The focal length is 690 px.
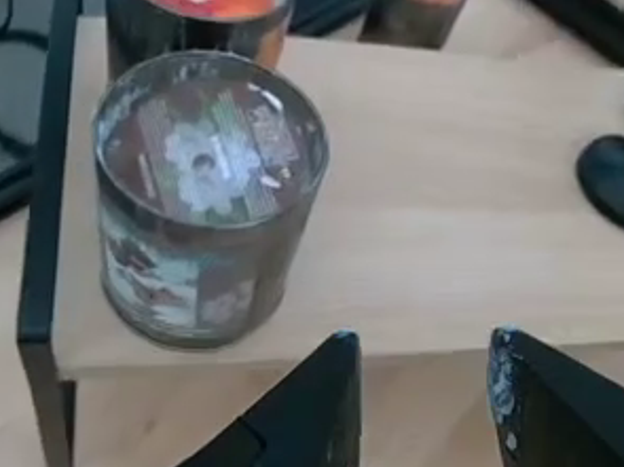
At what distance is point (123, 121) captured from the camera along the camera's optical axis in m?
0.234

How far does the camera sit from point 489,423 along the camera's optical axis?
445mm

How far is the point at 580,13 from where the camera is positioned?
2.330ft

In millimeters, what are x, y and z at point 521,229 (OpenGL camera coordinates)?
(109, 2, -349)

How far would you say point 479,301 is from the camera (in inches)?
12.54

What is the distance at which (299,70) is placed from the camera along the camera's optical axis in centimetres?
37.9

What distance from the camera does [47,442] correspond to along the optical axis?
12.46 inches

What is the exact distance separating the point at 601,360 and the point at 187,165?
380mm

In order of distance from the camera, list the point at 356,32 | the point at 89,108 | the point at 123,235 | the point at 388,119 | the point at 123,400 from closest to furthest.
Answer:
1. the point at 123,235
2. the point at 89,108
3. the point at 388,119
4. the point at 123,400
5. the point at 356,32

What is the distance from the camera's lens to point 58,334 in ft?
0.881

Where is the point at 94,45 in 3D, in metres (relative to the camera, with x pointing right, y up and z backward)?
(-0.110, 0.096, -0.356)

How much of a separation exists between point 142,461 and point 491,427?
8.64 inches

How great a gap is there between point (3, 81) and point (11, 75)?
0.024 meters

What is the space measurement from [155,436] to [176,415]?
1.7 cm

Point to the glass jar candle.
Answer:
(206, 195)

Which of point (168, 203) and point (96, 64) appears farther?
point (96, 64)

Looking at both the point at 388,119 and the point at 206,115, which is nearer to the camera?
the point at 206,115

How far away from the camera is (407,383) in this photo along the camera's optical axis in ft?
1.473
